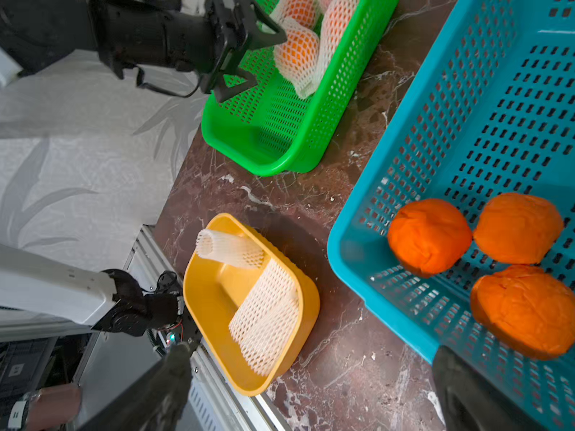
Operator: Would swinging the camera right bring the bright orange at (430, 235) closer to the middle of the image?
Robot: Yes.
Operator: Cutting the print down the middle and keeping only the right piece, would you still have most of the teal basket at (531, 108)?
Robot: Yes.
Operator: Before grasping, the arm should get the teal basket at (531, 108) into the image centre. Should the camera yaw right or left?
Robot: Right.
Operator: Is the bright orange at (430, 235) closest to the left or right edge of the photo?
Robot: Right.
